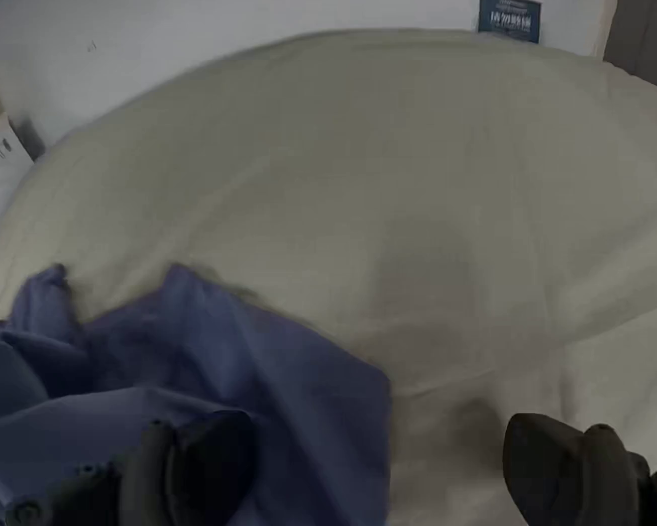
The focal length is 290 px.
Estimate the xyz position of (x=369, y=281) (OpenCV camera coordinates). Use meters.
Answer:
(0.019, 0.009, 0.132)

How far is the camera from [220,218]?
18.1 cm

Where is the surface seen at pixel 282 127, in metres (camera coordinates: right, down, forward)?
(-0.044, -0.118, 0.235)

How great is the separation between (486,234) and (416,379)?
0.083m

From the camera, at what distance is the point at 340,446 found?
0.299 ft

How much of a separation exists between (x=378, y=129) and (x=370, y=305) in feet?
0.479

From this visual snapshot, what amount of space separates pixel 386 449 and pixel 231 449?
0.058 meters

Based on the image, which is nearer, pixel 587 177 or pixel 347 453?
pixel 347 453

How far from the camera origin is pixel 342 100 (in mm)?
246

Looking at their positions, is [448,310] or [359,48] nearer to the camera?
[448,310]

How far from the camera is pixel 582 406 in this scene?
75 millimetres

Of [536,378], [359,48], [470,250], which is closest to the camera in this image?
[536,378]

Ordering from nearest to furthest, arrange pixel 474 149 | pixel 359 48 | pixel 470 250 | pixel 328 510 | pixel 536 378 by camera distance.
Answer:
pixel 328 510 < pixel 536 378 < pixel 470 250 < pixel 474 149 < pixel 359 48

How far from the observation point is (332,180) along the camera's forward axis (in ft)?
0.583

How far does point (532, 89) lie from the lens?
8.70 inches

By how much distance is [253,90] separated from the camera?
12.58 inches

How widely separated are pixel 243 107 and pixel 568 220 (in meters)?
0.323

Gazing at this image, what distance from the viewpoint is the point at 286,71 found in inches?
13.54

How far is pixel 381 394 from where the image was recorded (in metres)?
0.103

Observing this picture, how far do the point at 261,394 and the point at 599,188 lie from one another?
23.2 centimetres

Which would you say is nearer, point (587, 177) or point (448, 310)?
point (448, 310)

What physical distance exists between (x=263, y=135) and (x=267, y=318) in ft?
0.571

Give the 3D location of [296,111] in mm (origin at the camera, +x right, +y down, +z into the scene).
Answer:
(-35, -144, 250)
